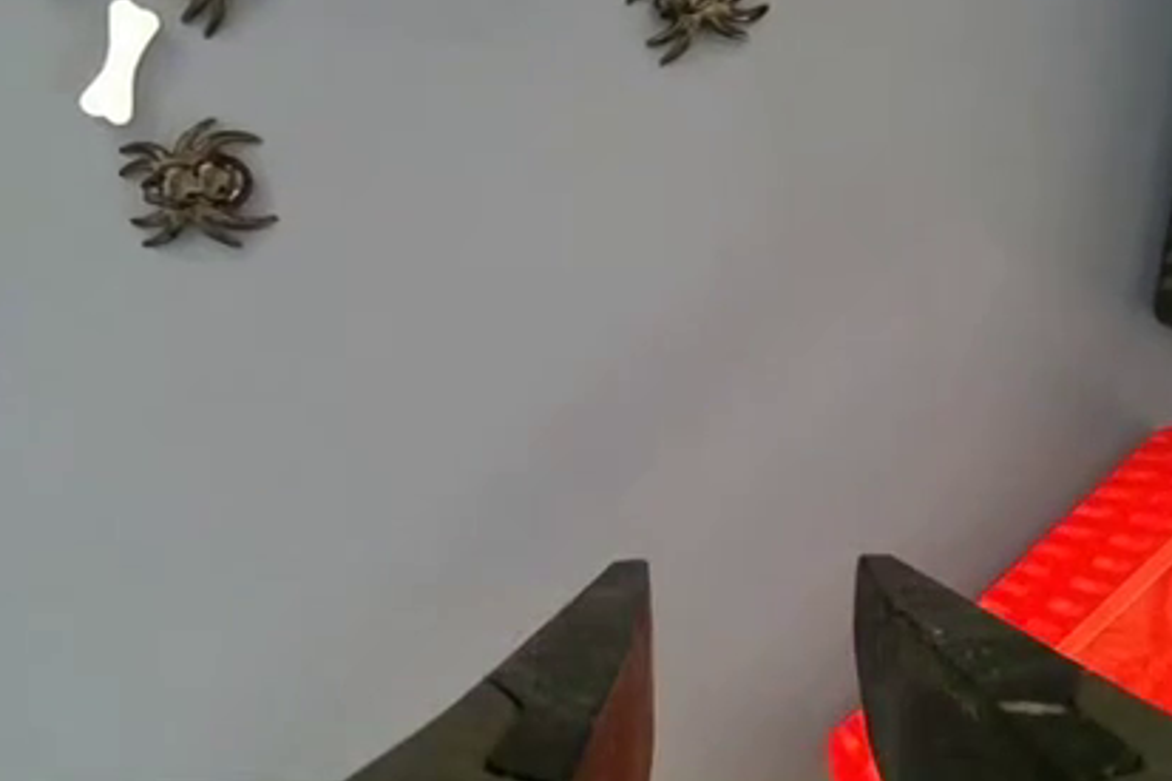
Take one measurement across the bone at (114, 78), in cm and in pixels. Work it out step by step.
Actual size ~ 2.5 cm
Edge pixels: (102, 118), (138, 7)
Apparent size = sqrt((138 - 102)**2 + (118 - 7)**2) = 117 px
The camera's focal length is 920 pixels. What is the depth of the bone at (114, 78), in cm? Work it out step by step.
Distance = focal length * actual size / apparent size = 920 * 2.5 / 117 = 19.7 cm
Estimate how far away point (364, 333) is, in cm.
21.2
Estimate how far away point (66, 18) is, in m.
0.195
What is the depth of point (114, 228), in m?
0.201
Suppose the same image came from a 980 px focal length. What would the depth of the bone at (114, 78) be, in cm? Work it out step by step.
Distance = focal length * actual size / apparent size = 980 * 2.5 / 117 = 20.9 cm
